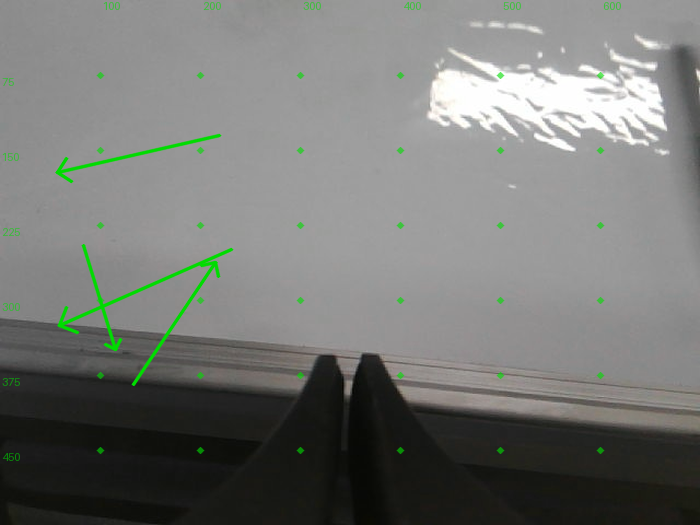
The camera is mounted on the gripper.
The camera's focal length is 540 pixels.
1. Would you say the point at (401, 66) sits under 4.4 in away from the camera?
No
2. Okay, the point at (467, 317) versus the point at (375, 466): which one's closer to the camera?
The point at (375, 466) is in front.
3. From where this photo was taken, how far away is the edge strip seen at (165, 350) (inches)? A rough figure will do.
Looks like 8 in.
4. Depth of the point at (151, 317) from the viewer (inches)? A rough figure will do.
8 in, roughly.
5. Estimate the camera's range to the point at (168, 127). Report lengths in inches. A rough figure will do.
I'd estimate 9 in.
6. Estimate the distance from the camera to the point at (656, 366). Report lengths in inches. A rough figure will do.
8 in from the camera.
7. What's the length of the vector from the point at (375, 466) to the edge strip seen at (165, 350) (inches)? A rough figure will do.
Roughly 6 in.
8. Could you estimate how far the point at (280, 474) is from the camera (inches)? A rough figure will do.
Its depth is about 3 in.
